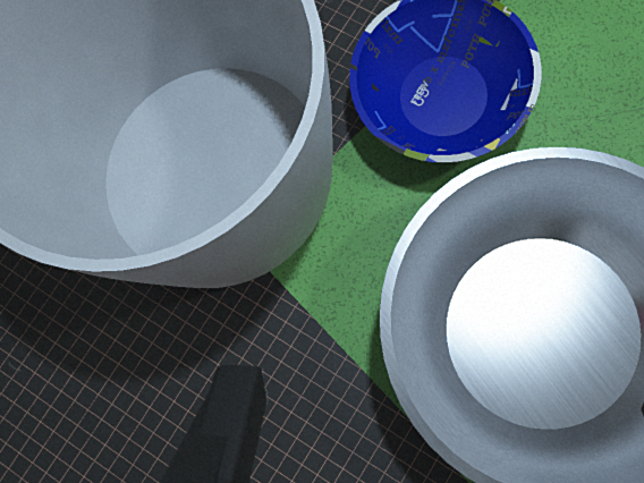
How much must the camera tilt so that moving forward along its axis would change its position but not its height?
about 72 degrees

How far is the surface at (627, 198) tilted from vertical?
about 18 degrees

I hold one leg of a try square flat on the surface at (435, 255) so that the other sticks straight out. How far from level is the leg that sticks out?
about 35 degrees

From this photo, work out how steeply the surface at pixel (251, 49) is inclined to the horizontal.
about 81 degrees

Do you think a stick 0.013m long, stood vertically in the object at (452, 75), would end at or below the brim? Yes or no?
yes

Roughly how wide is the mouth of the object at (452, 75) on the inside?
about 0.081m

